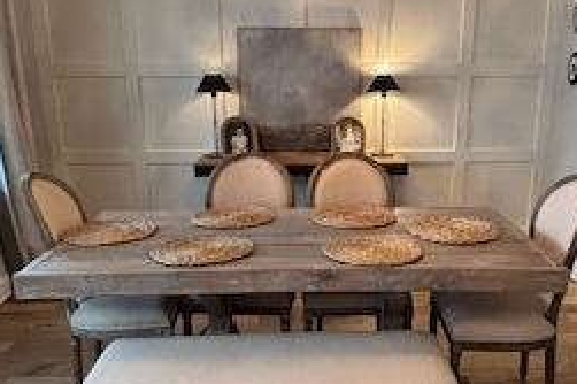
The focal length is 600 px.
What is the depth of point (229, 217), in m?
2.500
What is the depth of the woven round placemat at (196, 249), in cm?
211.3
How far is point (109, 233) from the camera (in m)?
2.352
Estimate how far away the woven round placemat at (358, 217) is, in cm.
251.2
